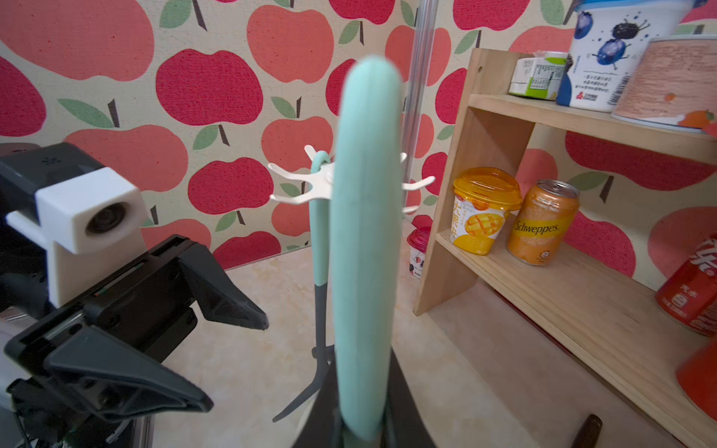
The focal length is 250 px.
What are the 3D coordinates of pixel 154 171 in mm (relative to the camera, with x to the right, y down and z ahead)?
(-433, -86, 525)

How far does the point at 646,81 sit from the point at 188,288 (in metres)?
0.428

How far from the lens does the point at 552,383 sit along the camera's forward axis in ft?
1.529

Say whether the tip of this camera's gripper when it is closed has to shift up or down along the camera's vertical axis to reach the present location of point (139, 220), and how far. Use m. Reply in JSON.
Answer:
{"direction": "up", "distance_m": 0.048}

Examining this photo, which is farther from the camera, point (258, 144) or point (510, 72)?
point (258, 144)

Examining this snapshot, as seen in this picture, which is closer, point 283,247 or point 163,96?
point 163,96

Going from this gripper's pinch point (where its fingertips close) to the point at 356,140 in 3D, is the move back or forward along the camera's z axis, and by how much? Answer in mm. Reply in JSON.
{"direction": "back", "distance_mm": 54}

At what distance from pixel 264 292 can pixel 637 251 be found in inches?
28.96

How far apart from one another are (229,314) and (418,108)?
74.8cm

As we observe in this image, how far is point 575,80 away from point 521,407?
47.4cm

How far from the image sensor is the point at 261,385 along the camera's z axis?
42.8 centimetres

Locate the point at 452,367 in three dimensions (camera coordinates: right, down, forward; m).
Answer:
(0.176, 0.270, 0.476)

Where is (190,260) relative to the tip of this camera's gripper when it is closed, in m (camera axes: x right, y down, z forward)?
(-0.124, -0.021, 0.086)

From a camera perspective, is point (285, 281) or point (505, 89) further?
point (285, 281)

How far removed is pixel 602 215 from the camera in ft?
1.531

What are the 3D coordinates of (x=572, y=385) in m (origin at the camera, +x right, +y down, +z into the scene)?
(0.394, 0.295, 0.465)

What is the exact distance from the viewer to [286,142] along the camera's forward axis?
635mm

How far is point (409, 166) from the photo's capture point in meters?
0.856

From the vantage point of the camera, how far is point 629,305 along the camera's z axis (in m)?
0.342

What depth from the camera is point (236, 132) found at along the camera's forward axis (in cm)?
56.9

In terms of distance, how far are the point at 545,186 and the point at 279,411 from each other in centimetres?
51.9

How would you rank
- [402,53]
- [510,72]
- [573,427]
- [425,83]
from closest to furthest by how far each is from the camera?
[510,72] → [573,427] → [402,53] → [425,83]

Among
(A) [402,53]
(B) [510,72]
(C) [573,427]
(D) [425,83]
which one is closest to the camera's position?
(B) [510,72]

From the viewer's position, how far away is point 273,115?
59.2 centimetres

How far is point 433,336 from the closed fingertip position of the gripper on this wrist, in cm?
49.4

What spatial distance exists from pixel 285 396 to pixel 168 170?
0.484m

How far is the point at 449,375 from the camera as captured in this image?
0.465m
